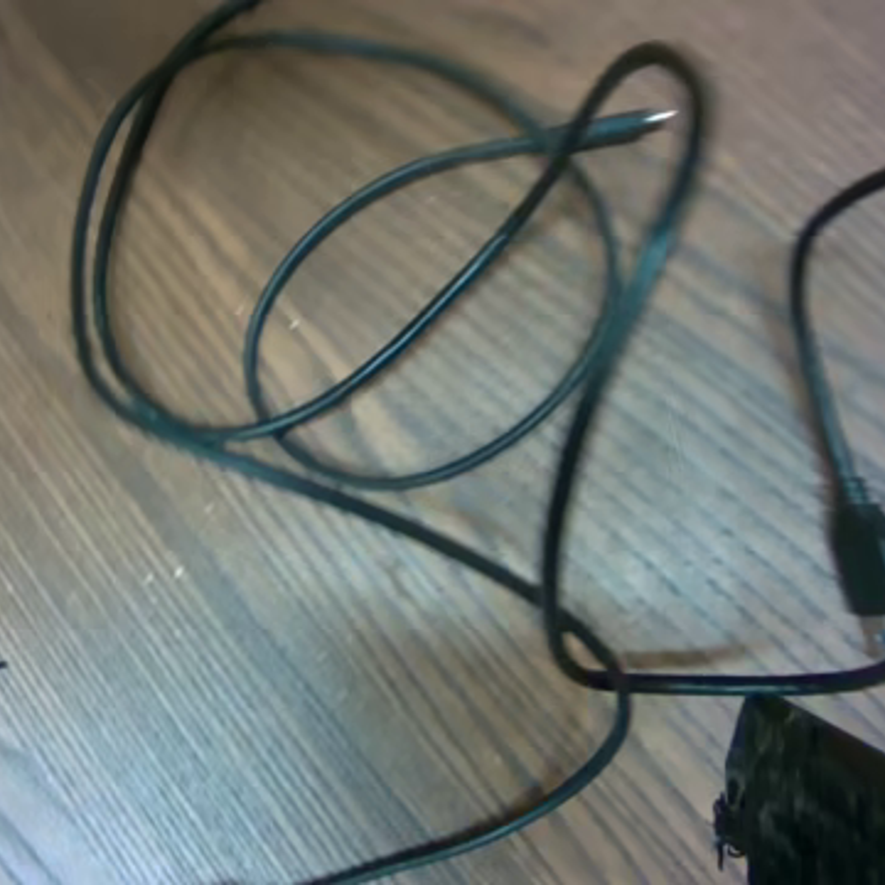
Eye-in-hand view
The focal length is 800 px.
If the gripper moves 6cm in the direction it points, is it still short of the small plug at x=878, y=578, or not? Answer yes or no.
Yes.
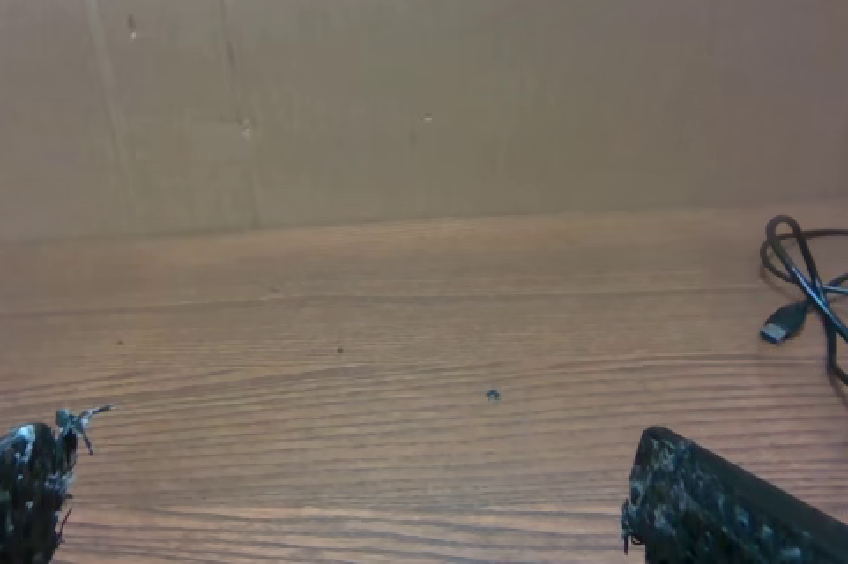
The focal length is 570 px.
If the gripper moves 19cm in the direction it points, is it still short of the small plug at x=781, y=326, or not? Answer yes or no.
Yes.
